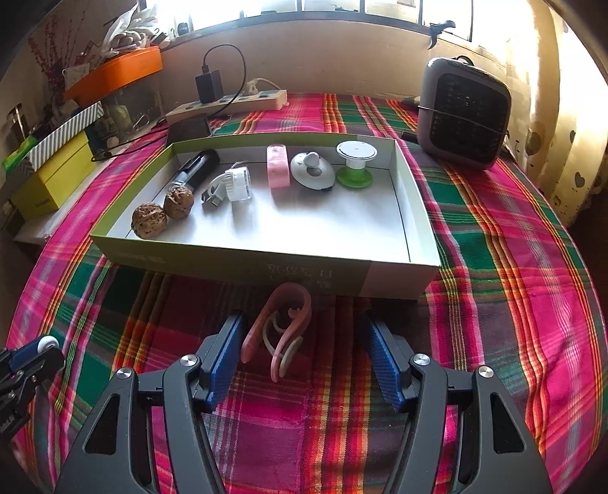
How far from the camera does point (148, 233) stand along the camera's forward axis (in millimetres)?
153

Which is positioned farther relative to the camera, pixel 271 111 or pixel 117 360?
pixel 271 111

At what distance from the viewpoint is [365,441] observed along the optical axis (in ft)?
0.27

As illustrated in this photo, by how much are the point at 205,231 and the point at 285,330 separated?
106 millimetres

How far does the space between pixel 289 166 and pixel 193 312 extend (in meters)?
0.16

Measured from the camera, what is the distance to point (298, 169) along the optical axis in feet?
0.60

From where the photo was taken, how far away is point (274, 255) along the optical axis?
110mm

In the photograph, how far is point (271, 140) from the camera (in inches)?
8.20

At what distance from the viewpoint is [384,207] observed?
18.0 cm

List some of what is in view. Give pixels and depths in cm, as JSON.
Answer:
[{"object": "green box tray", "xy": [266, 262], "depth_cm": 11.5}, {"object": "power strip", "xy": [263, 100], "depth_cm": 34.8}, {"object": "pink curled clip", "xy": [258, 331], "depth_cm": 10.9}, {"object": "grey heater", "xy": [464, 114], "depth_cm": 18.1}]

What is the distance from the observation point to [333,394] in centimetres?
10.1

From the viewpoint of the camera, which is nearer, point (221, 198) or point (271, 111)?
point (221, 198)

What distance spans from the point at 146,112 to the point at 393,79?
61.7cm

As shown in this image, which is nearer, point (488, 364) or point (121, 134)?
point (488, 364)

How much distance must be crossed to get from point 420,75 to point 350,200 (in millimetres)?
491

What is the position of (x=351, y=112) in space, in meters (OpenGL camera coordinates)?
(0.086, 0.247, -0.346)

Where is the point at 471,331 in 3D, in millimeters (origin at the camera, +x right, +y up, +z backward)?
(106, -48, -113)

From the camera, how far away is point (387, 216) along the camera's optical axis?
17.4 centimetres
